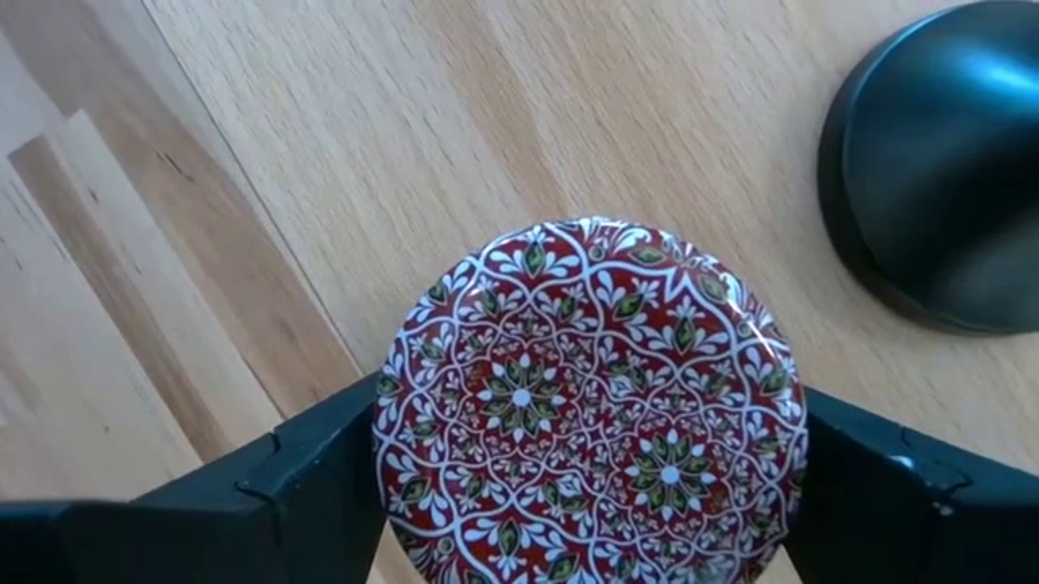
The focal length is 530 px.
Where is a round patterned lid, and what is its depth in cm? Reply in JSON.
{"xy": [590, 422], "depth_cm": 7.4}
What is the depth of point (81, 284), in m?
0.26
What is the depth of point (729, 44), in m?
0.26
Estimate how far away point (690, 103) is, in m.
0.26
